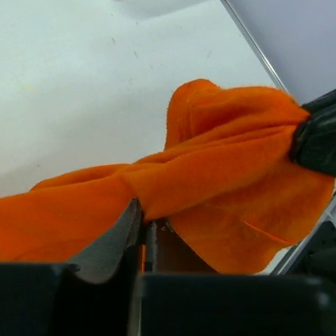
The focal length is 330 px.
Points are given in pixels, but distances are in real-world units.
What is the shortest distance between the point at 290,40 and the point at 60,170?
549 mm

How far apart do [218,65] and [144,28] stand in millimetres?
143

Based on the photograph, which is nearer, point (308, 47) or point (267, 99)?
point (267, 99)

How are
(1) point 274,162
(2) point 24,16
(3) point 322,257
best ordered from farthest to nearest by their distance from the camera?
(3) point 322,257 → (2) point 24,16 → (1) point 274,162

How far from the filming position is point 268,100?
97 mm

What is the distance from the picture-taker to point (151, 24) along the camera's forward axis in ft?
1.711

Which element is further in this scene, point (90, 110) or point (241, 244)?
point (90, 110)

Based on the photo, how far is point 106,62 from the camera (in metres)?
0.449

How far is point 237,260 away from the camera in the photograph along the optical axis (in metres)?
0.130

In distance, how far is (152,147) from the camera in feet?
1.450

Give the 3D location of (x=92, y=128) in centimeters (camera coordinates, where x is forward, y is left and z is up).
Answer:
(40.4, 9.2, 4.9)

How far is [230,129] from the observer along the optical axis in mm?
104

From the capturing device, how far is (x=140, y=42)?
1.627 feet

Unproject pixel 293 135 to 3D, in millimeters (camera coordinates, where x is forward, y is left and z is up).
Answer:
(90, -34, 9)

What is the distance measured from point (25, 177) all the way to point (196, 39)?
0.375 m

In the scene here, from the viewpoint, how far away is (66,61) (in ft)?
1.366

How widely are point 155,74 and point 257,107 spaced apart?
1.344ft

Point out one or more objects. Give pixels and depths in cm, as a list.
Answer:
- orange t-shirt [213,174]: 10.4 cm
